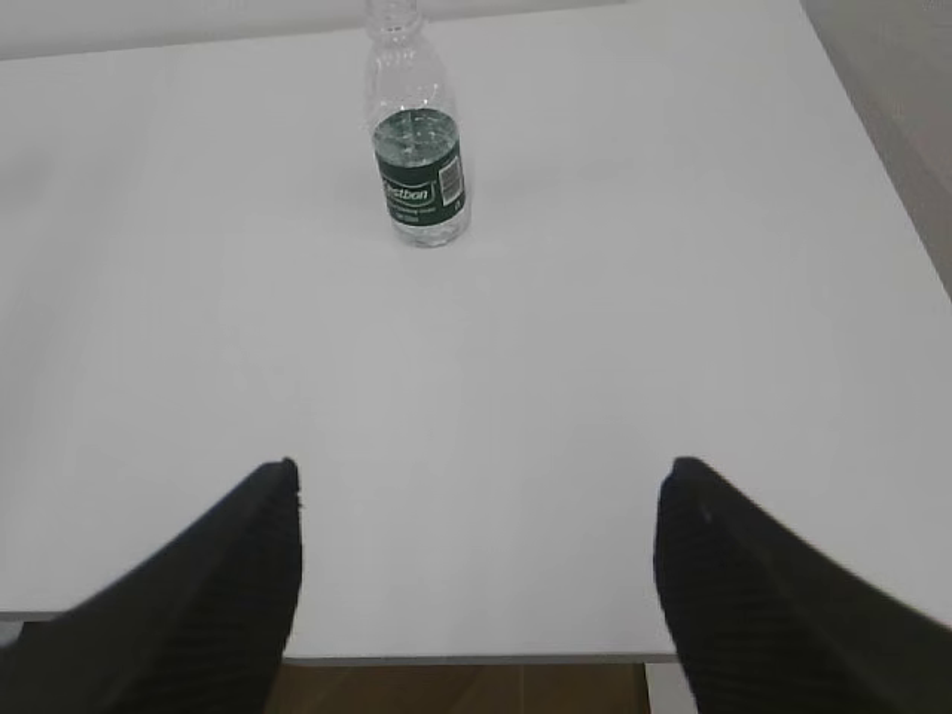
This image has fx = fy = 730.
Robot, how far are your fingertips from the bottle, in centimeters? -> 36.6 centimeters
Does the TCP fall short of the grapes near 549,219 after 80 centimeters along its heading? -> The camera can't see the grapes from here.
